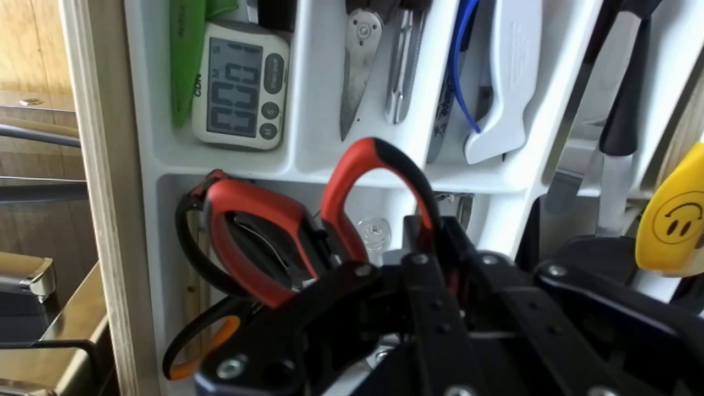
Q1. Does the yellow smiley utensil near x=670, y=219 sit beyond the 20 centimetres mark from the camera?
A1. yes

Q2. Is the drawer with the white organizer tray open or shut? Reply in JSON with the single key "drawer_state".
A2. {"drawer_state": "open"}

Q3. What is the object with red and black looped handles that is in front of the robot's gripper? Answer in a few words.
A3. A pair of scissors

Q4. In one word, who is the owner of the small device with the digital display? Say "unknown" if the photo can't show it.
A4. Unknown

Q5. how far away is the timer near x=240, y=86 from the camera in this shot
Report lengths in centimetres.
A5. roughly 28.0 centimetres

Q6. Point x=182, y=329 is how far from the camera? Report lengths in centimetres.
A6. roughly 31.4 centimetres

